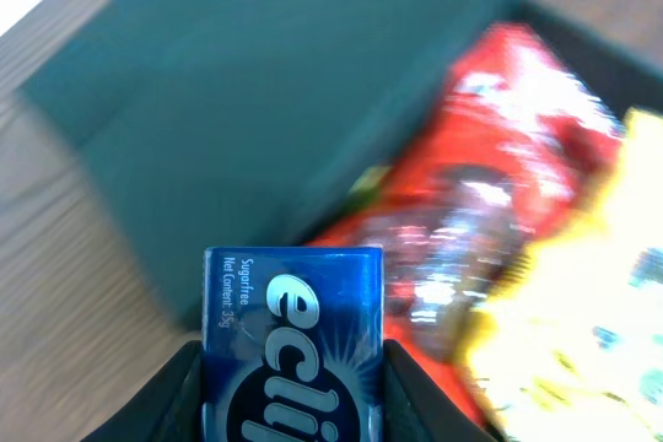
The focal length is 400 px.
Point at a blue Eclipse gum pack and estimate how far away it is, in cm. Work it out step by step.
Location: (292, 296)
Edge pixels: (203, 345), (381, 345)
Size in the image = 381 - 203 = 178 px
Actual size ≈ 3.5 cm
Depth = focal length · actual size / size in the image = 400 · 3.5 / 178 = 7.9 cm
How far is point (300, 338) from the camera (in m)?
0.077
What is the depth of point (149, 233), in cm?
24.8
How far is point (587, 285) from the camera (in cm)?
15.2
